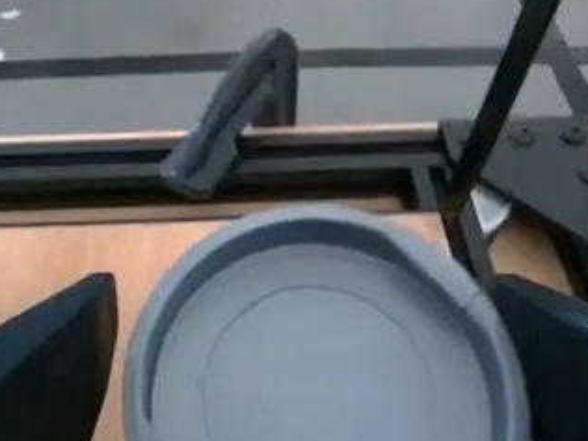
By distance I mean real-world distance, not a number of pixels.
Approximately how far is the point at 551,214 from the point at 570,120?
0.051 m

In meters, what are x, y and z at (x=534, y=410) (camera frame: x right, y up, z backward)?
(0.039, -0.030, -0.101)

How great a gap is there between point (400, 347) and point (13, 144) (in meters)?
0.194

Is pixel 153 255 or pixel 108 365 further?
pixel 153 255

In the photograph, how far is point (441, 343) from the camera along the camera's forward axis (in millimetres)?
106

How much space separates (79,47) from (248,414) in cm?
164.4

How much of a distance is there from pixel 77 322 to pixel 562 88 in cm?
168.8

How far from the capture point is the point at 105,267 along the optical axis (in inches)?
6.89

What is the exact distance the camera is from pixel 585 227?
8.46 inches

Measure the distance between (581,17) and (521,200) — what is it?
178.2cm

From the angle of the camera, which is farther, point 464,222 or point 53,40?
point 53,40

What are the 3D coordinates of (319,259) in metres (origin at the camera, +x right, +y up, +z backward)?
(0.004, -0.007, -0.113)

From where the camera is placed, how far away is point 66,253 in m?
0.177

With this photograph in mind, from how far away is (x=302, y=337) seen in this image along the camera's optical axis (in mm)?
106

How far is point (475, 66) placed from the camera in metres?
1.597

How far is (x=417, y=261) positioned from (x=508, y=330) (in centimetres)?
2.0

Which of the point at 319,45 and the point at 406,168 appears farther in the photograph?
the point at 319,45

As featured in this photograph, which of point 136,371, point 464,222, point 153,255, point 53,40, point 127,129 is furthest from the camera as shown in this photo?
point 53,40

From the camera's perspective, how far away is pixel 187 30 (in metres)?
1.620

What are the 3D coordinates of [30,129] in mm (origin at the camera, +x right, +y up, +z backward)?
(-626, 216, -1388)

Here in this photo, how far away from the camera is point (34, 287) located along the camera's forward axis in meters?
0.170

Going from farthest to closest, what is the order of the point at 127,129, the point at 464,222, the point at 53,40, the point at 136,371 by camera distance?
the point at 53,40 > the point at 127,129 > the point at 464,222 > the point at 136,371

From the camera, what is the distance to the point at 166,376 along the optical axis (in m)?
0.102
